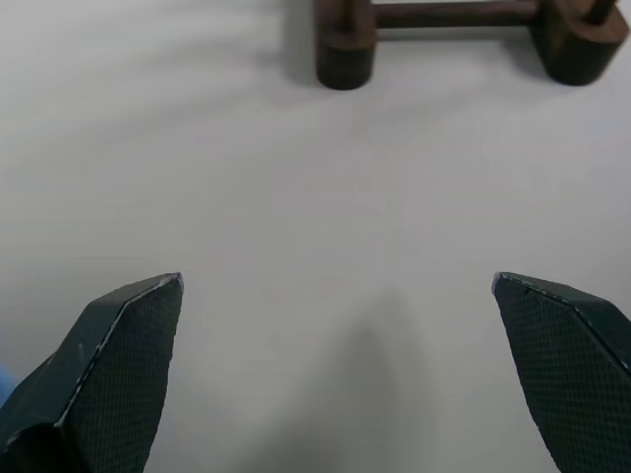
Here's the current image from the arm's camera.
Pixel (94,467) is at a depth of 5.9 centimeters.
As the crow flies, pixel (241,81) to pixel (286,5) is 5.5 centimeters.
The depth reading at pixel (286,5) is 21.1 centimeters.
